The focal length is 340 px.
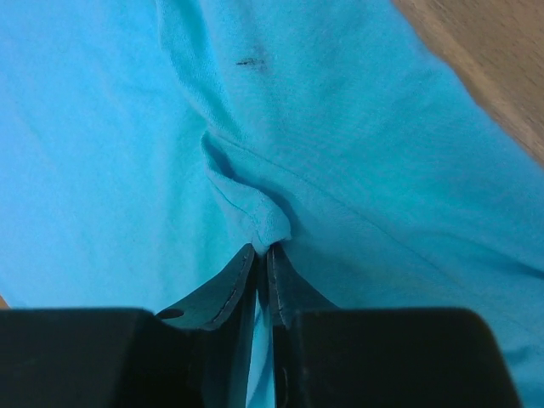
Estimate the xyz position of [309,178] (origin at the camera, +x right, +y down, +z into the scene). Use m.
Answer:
(0.015, -0.011, 0.136)

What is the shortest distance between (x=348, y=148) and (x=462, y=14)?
57 millimetres

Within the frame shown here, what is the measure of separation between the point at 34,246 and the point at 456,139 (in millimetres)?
277

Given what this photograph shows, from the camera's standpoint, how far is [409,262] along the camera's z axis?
132 millimetres

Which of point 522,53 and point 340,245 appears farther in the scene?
point 340,245

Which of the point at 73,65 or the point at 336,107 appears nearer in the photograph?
the point at 336,107

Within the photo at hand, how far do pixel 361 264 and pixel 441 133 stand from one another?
5.9cm

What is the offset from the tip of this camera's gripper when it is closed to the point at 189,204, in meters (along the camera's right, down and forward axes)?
(-0.039, -0.020, 0.025)

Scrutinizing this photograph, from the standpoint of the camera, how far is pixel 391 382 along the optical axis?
2.9cm

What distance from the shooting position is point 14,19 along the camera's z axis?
7.41 inches

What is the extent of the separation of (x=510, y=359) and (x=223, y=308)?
12.0 centimetres

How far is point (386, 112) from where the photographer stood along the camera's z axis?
0.12m

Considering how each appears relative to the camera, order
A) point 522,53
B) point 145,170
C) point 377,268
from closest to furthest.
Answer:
point 522,53 → point 377,268 → point 145,170

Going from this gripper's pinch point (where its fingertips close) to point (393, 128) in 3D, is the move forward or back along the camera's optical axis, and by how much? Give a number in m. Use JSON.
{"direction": "back", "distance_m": 0.029}

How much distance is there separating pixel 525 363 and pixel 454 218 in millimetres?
63

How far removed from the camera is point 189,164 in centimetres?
16.7

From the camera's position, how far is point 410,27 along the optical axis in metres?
0.12

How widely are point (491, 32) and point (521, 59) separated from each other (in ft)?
0.04

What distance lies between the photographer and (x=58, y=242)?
0.23 m

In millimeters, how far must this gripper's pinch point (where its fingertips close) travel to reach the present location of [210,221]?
37

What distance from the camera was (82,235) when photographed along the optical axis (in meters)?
0.22

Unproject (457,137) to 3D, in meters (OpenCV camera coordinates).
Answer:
(0.063, -0.024, 0.115)

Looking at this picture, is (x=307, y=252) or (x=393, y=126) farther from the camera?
(x=307, y=252)

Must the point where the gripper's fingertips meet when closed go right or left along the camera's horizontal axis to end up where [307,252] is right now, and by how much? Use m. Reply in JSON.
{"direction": "right", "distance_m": 0.020}

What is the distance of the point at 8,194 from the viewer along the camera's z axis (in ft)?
0.79

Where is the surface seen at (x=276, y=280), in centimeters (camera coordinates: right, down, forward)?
(0.1, 2.2, 9.7)

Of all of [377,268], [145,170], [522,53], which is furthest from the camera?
[145,170]
